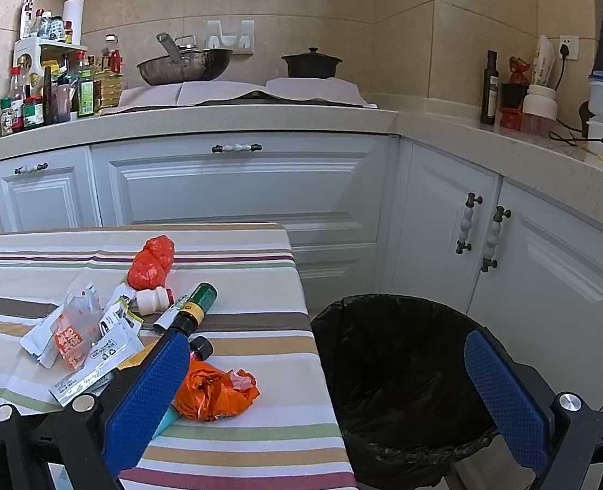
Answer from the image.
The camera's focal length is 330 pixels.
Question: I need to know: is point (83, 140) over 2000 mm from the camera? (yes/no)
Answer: no

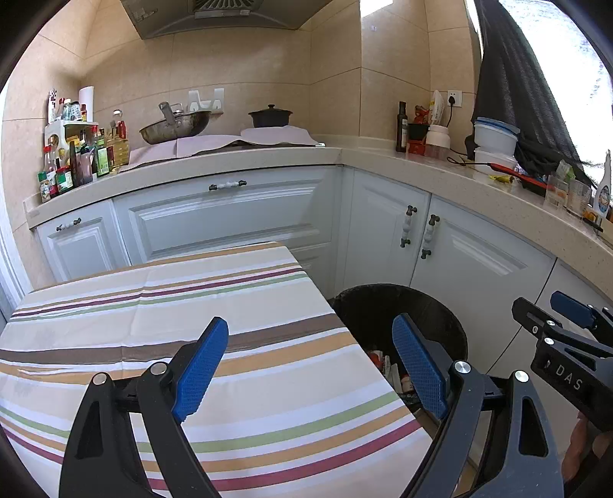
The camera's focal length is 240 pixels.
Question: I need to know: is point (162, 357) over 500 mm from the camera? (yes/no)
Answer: no

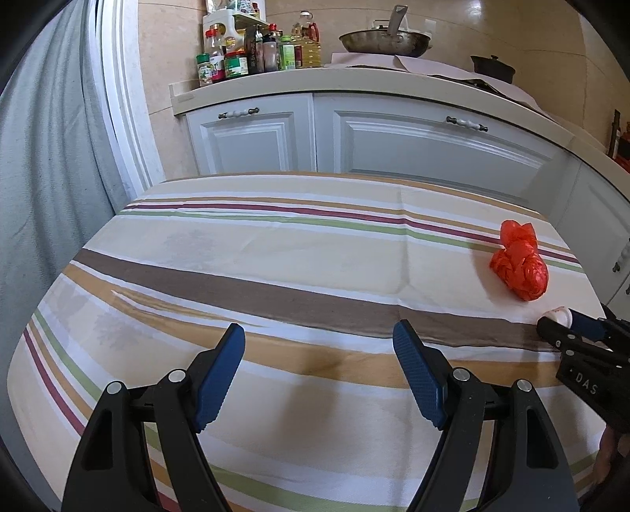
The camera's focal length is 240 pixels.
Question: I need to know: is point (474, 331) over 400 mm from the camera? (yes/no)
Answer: no

